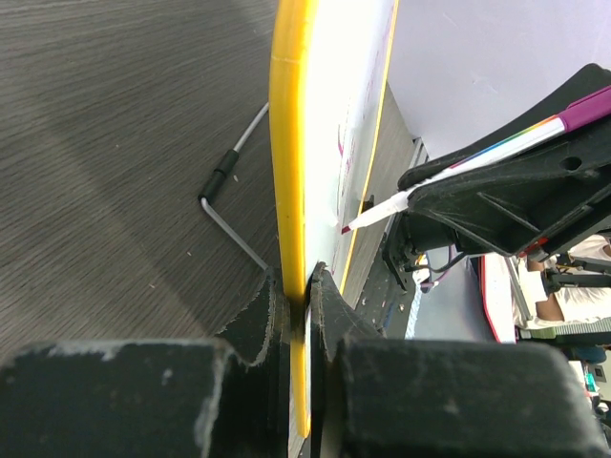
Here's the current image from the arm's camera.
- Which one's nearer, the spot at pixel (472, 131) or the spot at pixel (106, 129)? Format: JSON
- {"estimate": "spot at pixel (106, 129)"}
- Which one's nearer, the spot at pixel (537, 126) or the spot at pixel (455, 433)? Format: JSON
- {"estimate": "spot at pixel (455, 433)"}
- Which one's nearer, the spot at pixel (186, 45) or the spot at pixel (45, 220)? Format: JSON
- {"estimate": "spot at pixel (45, 220)"}
